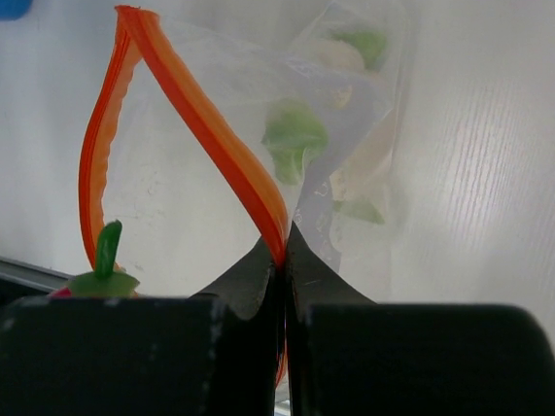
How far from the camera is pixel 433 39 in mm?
296

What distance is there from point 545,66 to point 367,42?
0.469 feet

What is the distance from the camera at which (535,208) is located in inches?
12.46

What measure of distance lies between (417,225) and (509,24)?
0.180 metres

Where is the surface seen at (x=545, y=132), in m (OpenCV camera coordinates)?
(0.223, -0.063, 0.297)

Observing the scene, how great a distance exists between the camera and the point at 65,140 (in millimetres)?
426

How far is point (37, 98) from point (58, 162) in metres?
0.076

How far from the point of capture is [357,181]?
339 mm

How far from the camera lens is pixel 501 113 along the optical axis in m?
0.302

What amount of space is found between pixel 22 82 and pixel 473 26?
46.7 cm

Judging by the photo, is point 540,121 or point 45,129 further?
point 45,129

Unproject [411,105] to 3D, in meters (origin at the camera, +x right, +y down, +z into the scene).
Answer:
(0.114, -0.088, 0.311)

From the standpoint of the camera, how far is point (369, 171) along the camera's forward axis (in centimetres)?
33.6

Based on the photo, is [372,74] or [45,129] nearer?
[372,74]

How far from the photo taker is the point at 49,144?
433 mm

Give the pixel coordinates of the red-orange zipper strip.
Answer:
[215,135]

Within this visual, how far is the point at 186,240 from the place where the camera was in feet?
1.370
